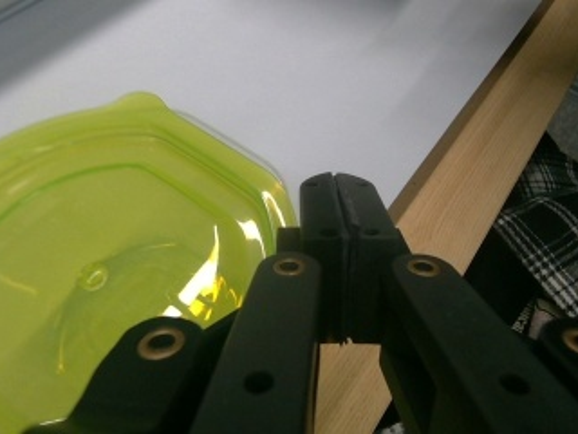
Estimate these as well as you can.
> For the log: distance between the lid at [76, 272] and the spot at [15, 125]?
Roughly 9.1 cm.
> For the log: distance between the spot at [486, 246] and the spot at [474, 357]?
Roughly 18.5 cm.
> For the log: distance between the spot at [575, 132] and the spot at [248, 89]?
Roughly 96.4 cm.
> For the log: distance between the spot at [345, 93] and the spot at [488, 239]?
Roughly 11.7 cm.
